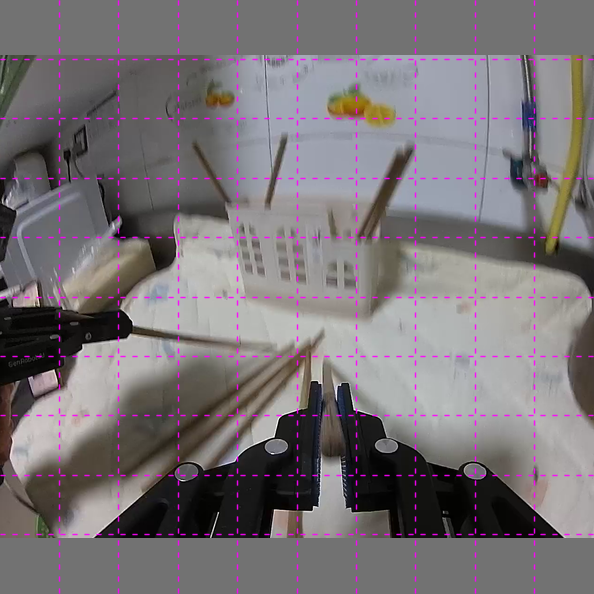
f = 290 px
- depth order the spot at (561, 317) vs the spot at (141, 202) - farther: The spot at (141, 202).
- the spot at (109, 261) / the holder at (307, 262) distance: 17.5 inches.
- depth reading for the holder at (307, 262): 13.4 inches.
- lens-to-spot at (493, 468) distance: 6.5 inches.
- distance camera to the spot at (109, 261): 20.2 inches.
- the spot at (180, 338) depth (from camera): 13.8 inches.
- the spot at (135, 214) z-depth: 24.2 inches.
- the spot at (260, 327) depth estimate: 14.5 inches.
